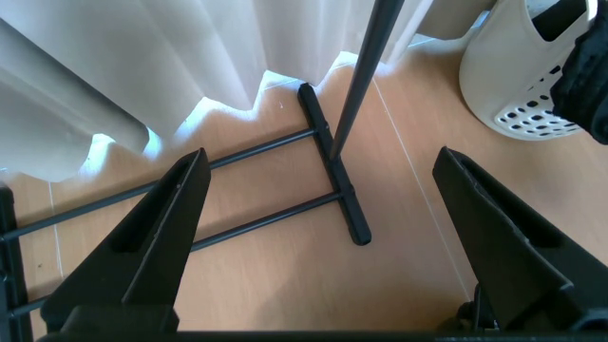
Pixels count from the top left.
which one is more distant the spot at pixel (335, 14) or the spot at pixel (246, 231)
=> spot at pixel (246, 231)
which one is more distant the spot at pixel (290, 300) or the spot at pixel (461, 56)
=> spot at pixel (461, 56)
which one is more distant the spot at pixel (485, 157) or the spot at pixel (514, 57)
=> spot at pixel (485, 157)
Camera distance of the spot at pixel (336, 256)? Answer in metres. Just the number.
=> 0.702
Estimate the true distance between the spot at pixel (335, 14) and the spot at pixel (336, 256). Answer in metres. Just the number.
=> 0.500
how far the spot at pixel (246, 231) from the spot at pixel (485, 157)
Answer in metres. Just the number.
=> 0.607
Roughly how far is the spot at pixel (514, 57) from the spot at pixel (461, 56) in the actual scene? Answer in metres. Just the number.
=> 0.279
